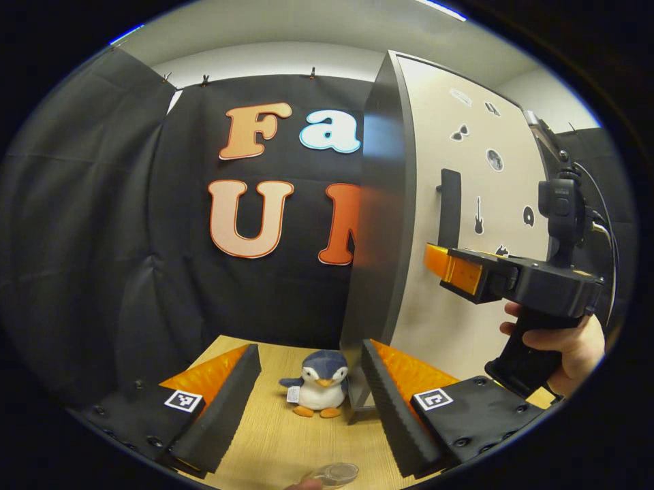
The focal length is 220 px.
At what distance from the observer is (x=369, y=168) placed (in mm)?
501

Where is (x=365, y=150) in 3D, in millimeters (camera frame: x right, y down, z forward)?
(113, -300, 554)

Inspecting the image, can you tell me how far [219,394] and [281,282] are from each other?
2.213 ft

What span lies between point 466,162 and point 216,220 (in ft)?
2.495

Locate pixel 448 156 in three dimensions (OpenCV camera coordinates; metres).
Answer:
(0.181, -0.145, 0.259)

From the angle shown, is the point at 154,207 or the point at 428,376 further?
the point at 154,207

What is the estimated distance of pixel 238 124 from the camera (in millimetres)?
695

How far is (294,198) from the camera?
28.05 inches

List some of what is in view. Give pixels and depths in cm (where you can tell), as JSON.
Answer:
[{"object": "plush penguin", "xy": [315, 392], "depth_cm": 37.9}, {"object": "pale wooden worktop", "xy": [276, 435]}]

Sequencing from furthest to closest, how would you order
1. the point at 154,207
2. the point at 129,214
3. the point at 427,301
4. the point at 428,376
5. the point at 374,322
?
1. the point at 154,207
2. the point at 129,214
3. the point at 374,322
4. the point at 427,301
5. the point at 428,376

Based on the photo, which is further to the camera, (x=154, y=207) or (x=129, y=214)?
(x=154, y=207)

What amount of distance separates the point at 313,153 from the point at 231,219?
39.9cm

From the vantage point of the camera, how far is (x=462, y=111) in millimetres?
252

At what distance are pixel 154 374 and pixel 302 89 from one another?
1.544m

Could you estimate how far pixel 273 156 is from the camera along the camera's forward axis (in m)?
0.712

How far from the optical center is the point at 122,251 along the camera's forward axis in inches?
20.15

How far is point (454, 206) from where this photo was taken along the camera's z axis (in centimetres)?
23.6

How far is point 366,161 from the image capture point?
539mm
